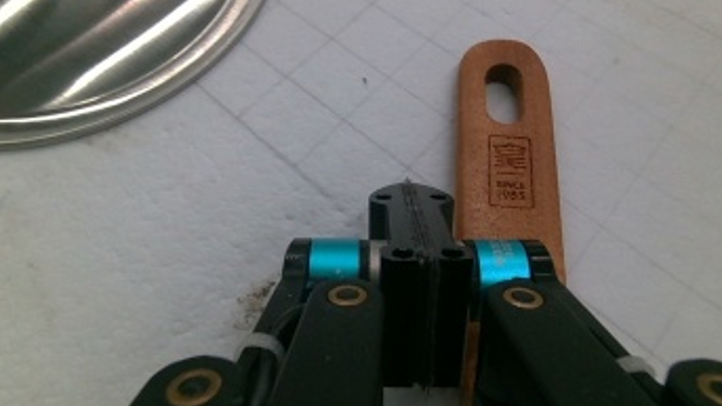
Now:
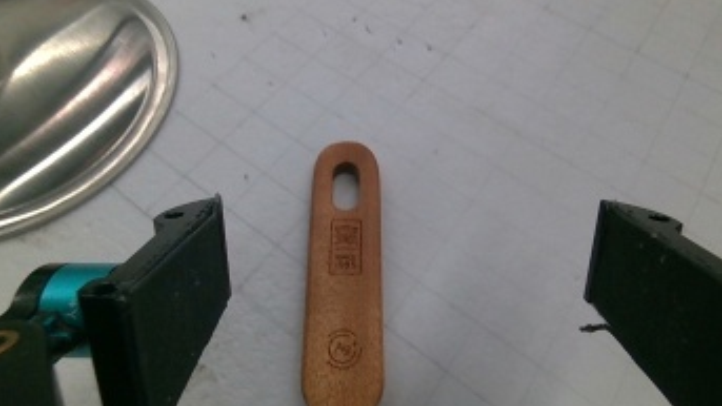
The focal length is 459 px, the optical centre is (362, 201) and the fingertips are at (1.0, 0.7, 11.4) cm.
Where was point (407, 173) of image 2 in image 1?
[579, 87]
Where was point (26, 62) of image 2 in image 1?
out of view
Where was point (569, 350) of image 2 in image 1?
out of view
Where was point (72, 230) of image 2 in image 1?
[148, 134]
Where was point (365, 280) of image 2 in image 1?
[539, 216]
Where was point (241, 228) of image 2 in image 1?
[359, 143]
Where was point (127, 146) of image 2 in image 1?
[215, 36]
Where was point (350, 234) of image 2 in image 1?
[515, 155]
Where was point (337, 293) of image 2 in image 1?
[502, 231]
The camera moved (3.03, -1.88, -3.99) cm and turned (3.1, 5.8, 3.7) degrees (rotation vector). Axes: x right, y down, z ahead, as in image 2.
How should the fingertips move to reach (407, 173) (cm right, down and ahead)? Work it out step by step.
Match in image 1: (579, 87)
Lens distortion: small
With the camera's turn undone = (579, 87) rotated by (-3.1, -5.8, -3.7) degrees = (516, 105)
Disparity in x = 516 − 407 = 109 px
Pixels from centre = 516 − 362 = 154 px
Depth = (focal length × move right − pixels from centre × move ahead) / disparity = (459 × 3.03 − 154 × (-3.99)) / 109 = (1390.77 − (-614.46)) / 109 = 2005.23 / 109 = 18.4 cm
Right of the camera = (x − centre x) × depth / focal length = (407 − 362) × 18.4 / 459 = 1.8 cm
Down from the camera = (y − centre y) × depth / focal length = (173 − 201) × 18.4 / 459 = -1.1 cm
Offset = (right, down, depth) − fingertips = (1.8, -1.1, 18.4) − (1.0, 0.7, 11.4) = (0.8, -1.8, 7.0) cm
If I closed now, would that point be between the fingertips? no
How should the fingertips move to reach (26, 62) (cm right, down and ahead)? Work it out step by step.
Match in image 1: out of view, so can't triangulate
Estimated depth ≈ 19.3 cm
Right of the camera ≈ -14.3 cm
Down from the camera ≈ -6.0 cm
Offset = (right, down, depth) − fingertips = (-14.3, -6.0, 19.3) − (1.0, 0.7, 11.4) = (-15.3, -6.7, 7.9) cm
If I closed now, would that point be between the fingertips? no
